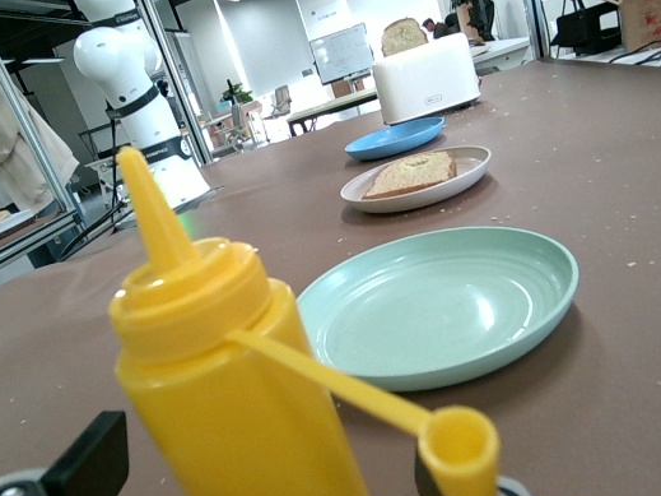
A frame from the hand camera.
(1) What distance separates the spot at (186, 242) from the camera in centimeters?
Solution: 11cm
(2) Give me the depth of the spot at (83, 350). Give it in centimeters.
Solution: 50cm
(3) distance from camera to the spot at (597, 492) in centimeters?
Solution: 20cm
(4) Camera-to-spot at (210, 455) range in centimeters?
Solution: 11cm
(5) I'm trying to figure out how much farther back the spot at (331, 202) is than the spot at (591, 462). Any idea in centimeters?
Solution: 53cm
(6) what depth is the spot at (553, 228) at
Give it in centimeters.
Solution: 43cm
